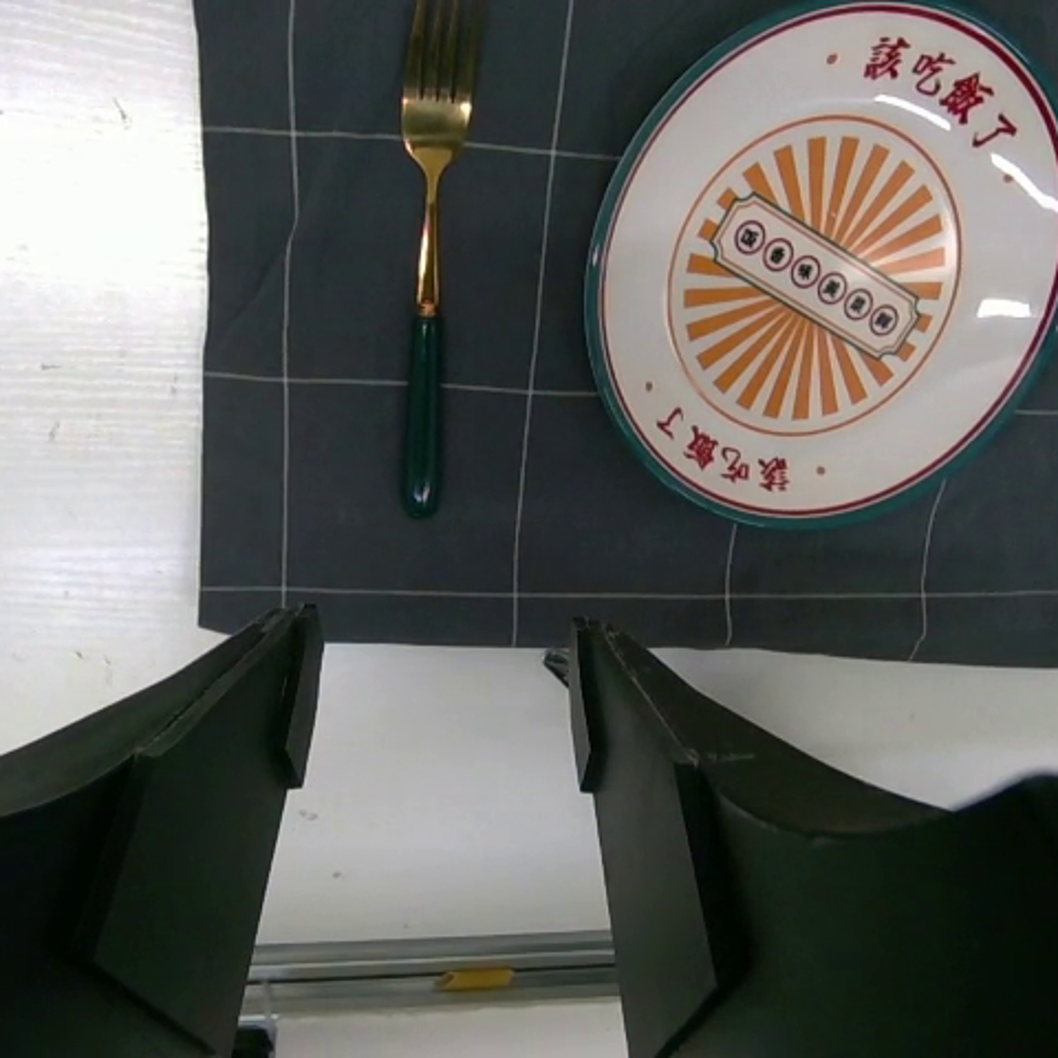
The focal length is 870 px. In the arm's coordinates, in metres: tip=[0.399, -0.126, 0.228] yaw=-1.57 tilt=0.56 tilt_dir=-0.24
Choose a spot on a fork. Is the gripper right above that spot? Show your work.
Fork: at (441, 56)
Where the gripper would land: (384, 403)
Offset right in the picture ~ 0.022 m
Offset up in the picture ~ 0.123 m
Picture right, in the arm's axes = (cos(yaw), sin(yaw)) = (cos(-1.57), sin(-1.57)) = (0.001, -1.000)
Picture up, in the arm's axes = (-sin(yaw), cos(yaw)) = (1.000, 0.001)
Move = offset right * picture right + offset up * picture up = 0.022 * (0.001, -1.000) + 0.123 * (1.000, 0.001) = (0.123, -0.022) m
Goal = tip + move = (0.399, -0.126) + (0.123, -0.022) = (0.522, -0.148) m
Length of the move = sqrt(0.123**2 + (-0.022)**2) = 0.125 m
Lined up (within 0.02 m)? 0.125 >= 0.02, so no
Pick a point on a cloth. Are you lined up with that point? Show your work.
Cloth: at (1039, 560)
Where the gripper would land: (384, 403)
Offset right in the picture ~ 0.309 m
Offset up in the picture ~ -0.080 m
Picture right, in the arm's axes = (cos(yaw), sin(yaw)) = (cos(-1.57), sin(-1.57)) = (0.001, -1.000)
Picture up, in the arm's axes = (-sin(yaw), cos(yaw)) = (1.000, 0.001)
Move = offset right * picture right + offset up * picture up = 0.309 * (0.001, -1.000) + (-0.080) * (1.000, 0.001) = (-0.080, -0.309) m
Goal = tip + move = (0.399, -0.126) + (-0.080, -0.309) = (0.319, -0.435) m
Length of the move = sqrt((-0.080)**2 + (-0.309)**2) = 0.319 m
Lined up (within 0.02 m)? 0.319 >= 0.02, so no
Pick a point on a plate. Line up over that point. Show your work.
Plate: at (838, 247)
Where the gripper would land: (384, 403)
Offset right in the picture ~ 0.181 m
Offset up in the picture ~ 0.061 m
Picture right, in the arm's axes = (cos(yaw), sin(yaw)) = (cos(-1.57), sin(-1.57)) = (0.001, -1.000)
Picture up, in the arm's axes = (-sin(yaw), cos(yaw)) = (1.000, 0.001)
Move = offset right * picture right + offset up * picture up = 0.181 * (0.001, -1.000) + 0.061 * (1.000, 0.001) = (0.061, -0.181) m
Goal = tip + move = (0.399, -0.126) + (0.061, -0.181) = (0.460, -0.307) m
Length of the move = sqrt(0.061**2 + (-0.181)**2) = 0.191 m
Lined up to begin with (within 0.02 m)? 0.191 >= 0.02, so no
